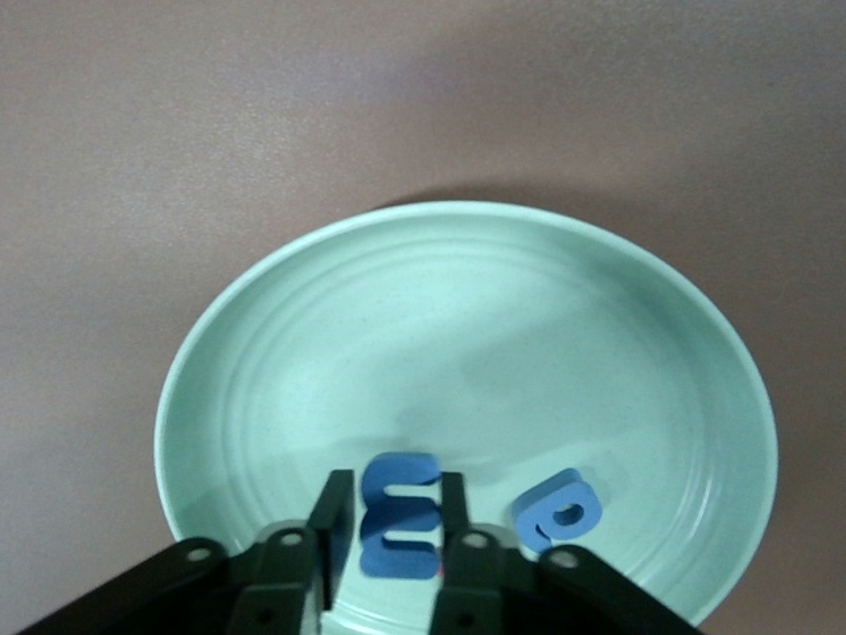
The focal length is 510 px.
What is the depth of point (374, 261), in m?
0.159
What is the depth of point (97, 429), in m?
0.199
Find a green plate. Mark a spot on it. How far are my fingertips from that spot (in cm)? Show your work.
Where the fingertips would meet: at (395, 517), depth ≈ 16.4 cm
Green plate: at (512, 343), depth ≈ 17.0 cm
Forward = object depth − fingertip depth = 17.0 − 16.4 = 0.6 cm
Right of the fingertips ≈ 3.8 cm
Down from the fingertips ≈ -5.6 cm
Total distance = √(forward² + right² + down²) = √(0.6² + 3.8² + (-5.6)²) = 6.8 cm
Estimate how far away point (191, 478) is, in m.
0.180
